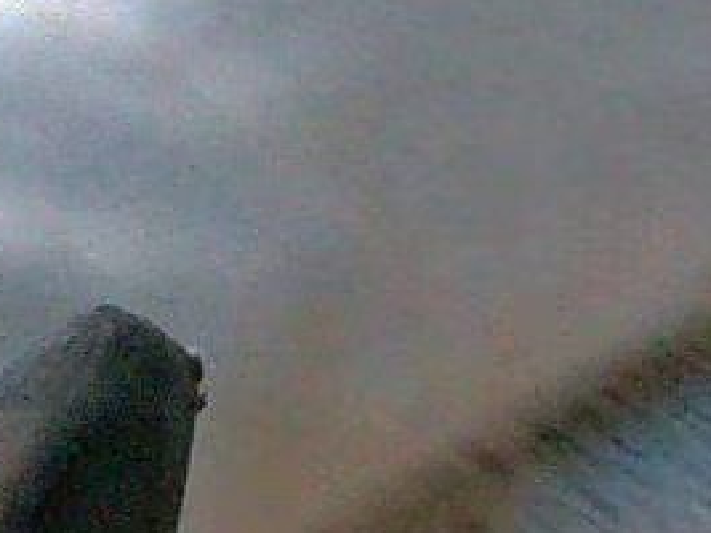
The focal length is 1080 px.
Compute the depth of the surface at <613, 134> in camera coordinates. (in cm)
15.2cm.

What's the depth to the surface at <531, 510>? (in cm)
22.0cm from the camera.

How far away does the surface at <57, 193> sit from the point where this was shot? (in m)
The camera is 0.116m from the surface at <57, 193>.

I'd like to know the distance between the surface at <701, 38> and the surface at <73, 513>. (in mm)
About 118mm apart.

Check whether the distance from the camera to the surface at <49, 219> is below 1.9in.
No

